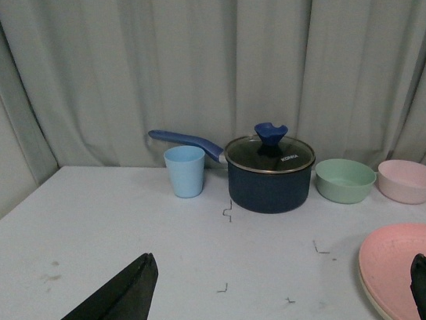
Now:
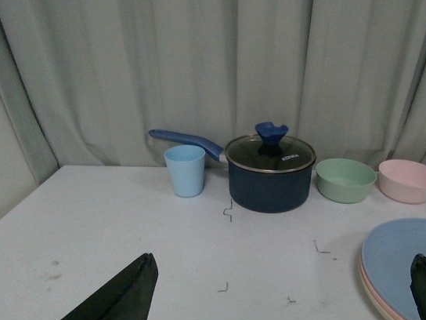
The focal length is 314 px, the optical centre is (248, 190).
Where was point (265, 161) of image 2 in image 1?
[265, 162]
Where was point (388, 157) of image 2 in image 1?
[387, 157]
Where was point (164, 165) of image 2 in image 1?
[164, 166]
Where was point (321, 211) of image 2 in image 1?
[320, 211]
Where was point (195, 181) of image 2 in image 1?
[194, 182]
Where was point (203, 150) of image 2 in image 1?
[202, 150]
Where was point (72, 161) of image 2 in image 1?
[72, 162]
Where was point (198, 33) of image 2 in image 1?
[197, 34]
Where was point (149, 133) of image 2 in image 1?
[148, 134]
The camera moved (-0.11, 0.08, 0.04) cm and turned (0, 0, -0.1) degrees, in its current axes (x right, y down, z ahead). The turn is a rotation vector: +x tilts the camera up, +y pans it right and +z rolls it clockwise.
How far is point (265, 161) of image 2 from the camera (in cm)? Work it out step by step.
In image 1: (265, 162)
Lens distortion: small
Corrected for the turn = (265, 162) rotated by (0, 0, 0.1) degrees = (265, 162)
Parallax in y = 162 - 161 = 1 px, too small to triangulate
Depth ~ 54.5 cm
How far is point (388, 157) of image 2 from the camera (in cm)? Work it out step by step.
In image 1: (387, 157)
Lens distortion: small
Corrected for the turn = (387, 157) rotated by (0, 0, 0.1) degrees = (387, 157)
Parallax in x = 387 - 388 = -1 px, too small to triangulate
Depth ~ 70.4 cm
